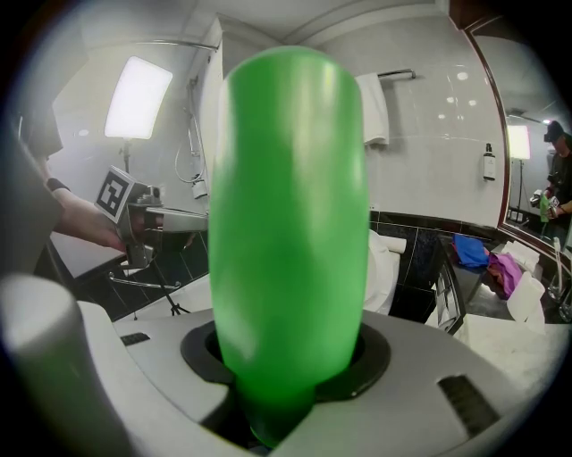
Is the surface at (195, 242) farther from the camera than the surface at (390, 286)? Yes
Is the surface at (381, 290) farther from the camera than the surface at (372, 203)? No
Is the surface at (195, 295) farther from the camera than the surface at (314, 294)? Yes
